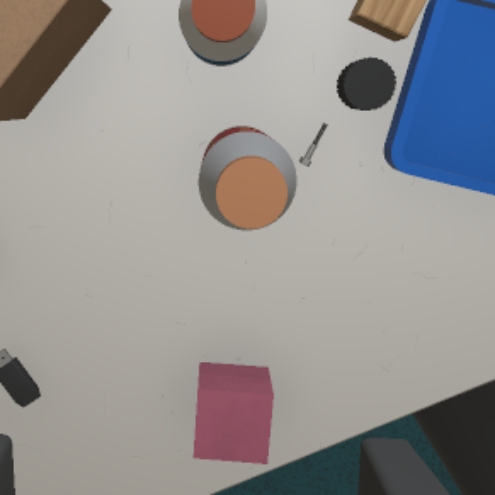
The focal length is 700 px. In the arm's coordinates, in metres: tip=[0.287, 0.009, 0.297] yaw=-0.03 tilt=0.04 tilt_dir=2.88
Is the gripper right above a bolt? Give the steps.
Bolt: at (312, 147)
Where the gripper would land: (207, 216)
Offset right in the picture ≈ 0.063 m
Offset up in the picture ≈ 0.044 m
Picture right, in the arm's axes = (cos(yaw), sin(yaw)) = (cos(-0.03), sin(-0.03)) = (1.000, -0.030)
Picture up, in the arm's axes = (-sin(yaw), cos(yaw)) = (0.030, 1.000)
Move = offset right · picture right + offset up · picture up = 0.063 · (1.000, -0.030) + 0.044 · (0.030, 1.000) = (0.064, 0.042) m
New position = tip + move = (0.287, 0.009) + (0.064, 0.042) = (0.351, 0.051) m
Length of the move = √(0.064² + 0.042²) = 0.077 m
Lined up (within 0.02 m)? 0.077 ≥ 0.02, so no
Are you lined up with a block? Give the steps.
Block: at (233, 412)
Where the gripper would land: (207, 216)
Offset right in the picture ≈ 0.018 m
Offset up in the picture ≈ -0.111 m
Picture right, in the arm's axes = (cos(yaw), sin(yaw)) = (cos(-0.03), sin(-0.03)) = (1.000, -0.030)
Picture up, in the arm's axes = (-sin(yaw), cos(yaw)) = (0.030, 1.000)
Move = offset right · picture right + offset up · picture up = 0.018 · (1.000, -0.030) + (-0.111) · (0.030, 1.000) = (0.015, -0.112) m
New position = tip + move = (0.287, 0.009) + (0.015, -0.112) = (0.302, -0.103) m
Length of the move = √(0.015² + (-0.112)²) = 0.113 m
Lined up (within 0.02 m)? 0.113 ≥ 0.02, so no
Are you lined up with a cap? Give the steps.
Cap: at (366, 84)
Where the gripper would land: (207, 216)
Offset right in the picture ≈ 0.089 m
Offset up in the picture ≈ 0.081 m
Picture right, in the arm's axes = (cos(yaw), sin(yaw)) = (cos(-0.03), sin(-0.03)) = (1.000, -0.030)
Picture up, in the arm's axes = (-sin(yaw), cos(yaw)) = (0.030, 1.000)
Move = offset right · picture right + offset up · picture up = 0.089 · (1.000, -0.030) + 0.081 · (0.030, 1.000) = (0.091, 0.078) m
New position = tip + move = (0.287, 0.009) + (0.091, 0.078) = (0.378, 0.087) m
Length of the move = √(0.091² + 0.078²) = 0.120 m
Lined up (within 0.02 m)? 0.120 ≥ 0.02, so no
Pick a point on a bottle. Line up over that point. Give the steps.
Bottle: at (245, 179)
Where the gripper would land: (207, 216)
Offset right in the picture ≈ 0.018 m
Offset up in the picture ≈ 0.039 m
Picture right, in the arm's axes = (cos(yaw), sin(yaw)) = (cos(-0.03), sin(-0.03)) = (1.000, -0.030)
Picture up, in the arm's axes = (-sin(yaw), cos(yaw)) = (0.030, 1.000)
Move = offset right · picture right + offset up · picture up = 0.018 · (1.000, -0.030) + 0.039 · (0.030, 1.000) = (0.019, 0.038) m
New position = tip + move = (0.287, 0.009) + (0.019, 0.038) = (0.306, 0.047) m
Length of the move = √(0.019² + 0.038²) = 0.042 m
Lined up before the move (within 0.02 m)? 0.042 ≥ 0.02, so no
